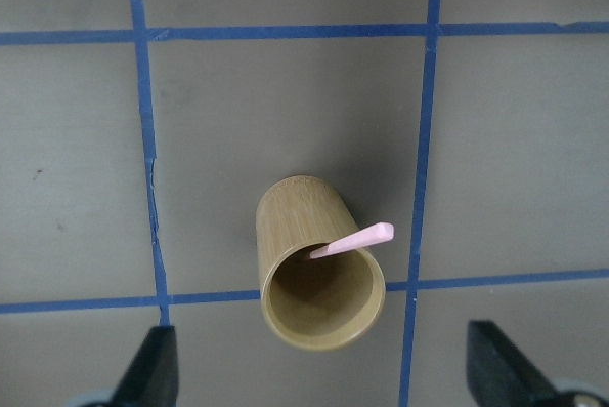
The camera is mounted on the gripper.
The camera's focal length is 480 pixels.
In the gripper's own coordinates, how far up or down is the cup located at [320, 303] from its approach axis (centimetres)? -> down 7.2 centimetres
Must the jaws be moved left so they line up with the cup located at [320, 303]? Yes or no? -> no
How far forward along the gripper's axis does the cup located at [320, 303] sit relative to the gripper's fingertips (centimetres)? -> 19.4 centimetres
